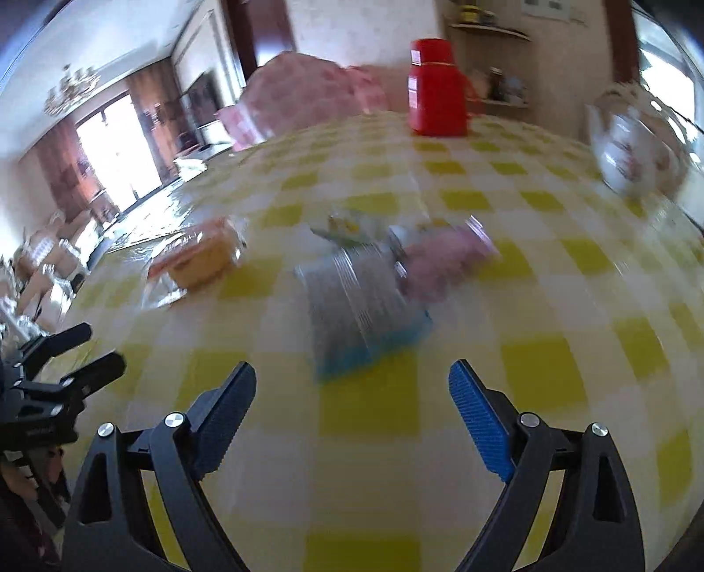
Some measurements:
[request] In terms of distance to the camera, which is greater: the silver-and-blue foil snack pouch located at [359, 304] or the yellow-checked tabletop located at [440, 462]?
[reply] the silver-and-blue foil snack pouch
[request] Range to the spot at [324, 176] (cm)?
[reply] 40.3 cm
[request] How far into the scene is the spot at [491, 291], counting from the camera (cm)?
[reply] 19.2 cm
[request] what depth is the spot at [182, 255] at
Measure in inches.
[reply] 8.6 in
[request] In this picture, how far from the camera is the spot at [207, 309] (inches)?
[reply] 8.9 in
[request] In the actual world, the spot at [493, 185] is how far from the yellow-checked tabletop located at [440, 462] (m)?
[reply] 0.340 m
